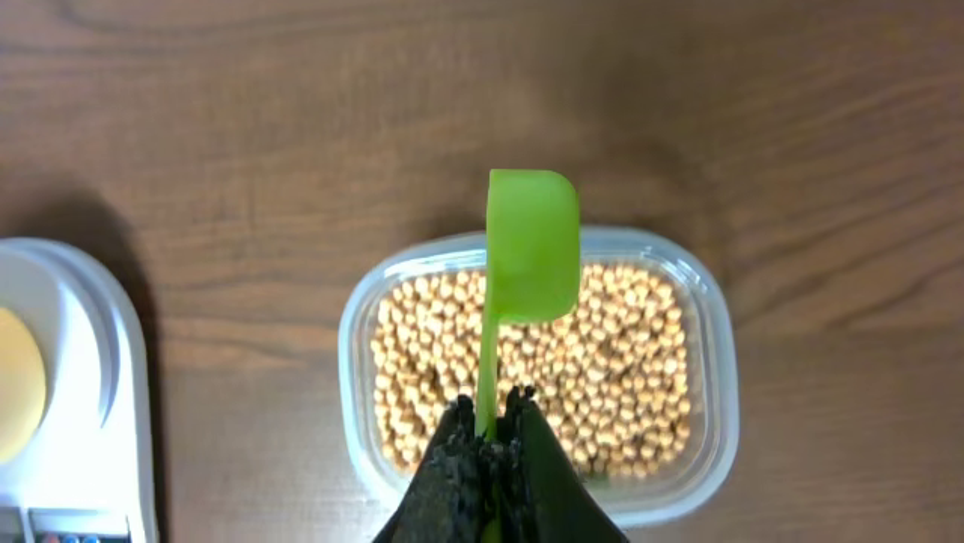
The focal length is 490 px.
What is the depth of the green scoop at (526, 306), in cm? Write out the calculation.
Actual size ≈ 2.1 cm
Opposite edges: (485, 304), (572, 309)
Size in pixels = √((572 − 485)² + (309 − 304)²) = 87 px
Distance from the camera = focal length × actual size / size in pixels = 490 × 2.1 / 87 = 11.8 cm
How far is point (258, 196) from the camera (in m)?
0.294
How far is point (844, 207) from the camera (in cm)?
24.7
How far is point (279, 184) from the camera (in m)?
0.292
